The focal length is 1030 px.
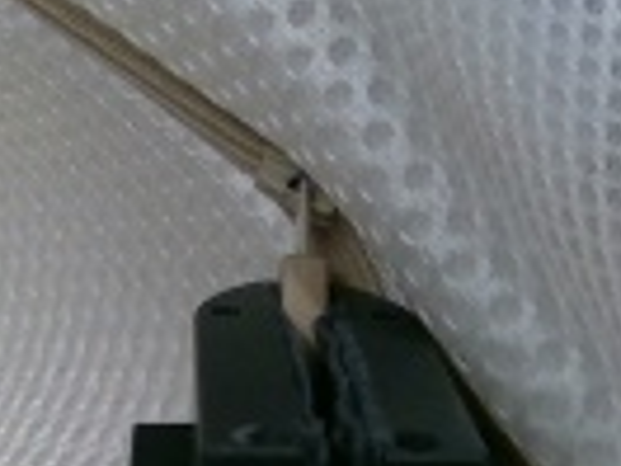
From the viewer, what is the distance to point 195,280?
0.413 feet

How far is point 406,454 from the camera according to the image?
0.243ft

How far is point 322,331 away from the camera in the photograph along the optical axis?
9.4 cm

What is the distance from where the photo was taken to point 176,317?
0.128 m

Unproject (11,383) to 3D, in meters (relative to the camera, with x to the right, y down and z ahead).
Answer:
(-0.042, 0.021, 0.139)

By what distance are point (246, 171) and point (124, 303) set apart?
0.029 metres

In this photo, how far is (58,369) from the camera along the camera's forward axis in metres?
0.136

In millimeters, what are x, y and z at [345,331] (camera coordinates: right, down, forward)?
(3, 9, 93)

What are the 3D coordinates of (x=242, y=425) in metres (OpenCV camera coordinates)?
(-0.005, 0.015, 0.077)

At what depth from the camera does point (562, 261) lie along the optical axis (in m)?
0.099

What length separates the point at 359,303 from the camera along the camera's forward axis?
98 mm

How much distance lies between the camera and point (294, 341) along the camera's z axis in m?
0.093

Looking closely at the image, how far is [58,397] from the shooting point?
0.134 metres
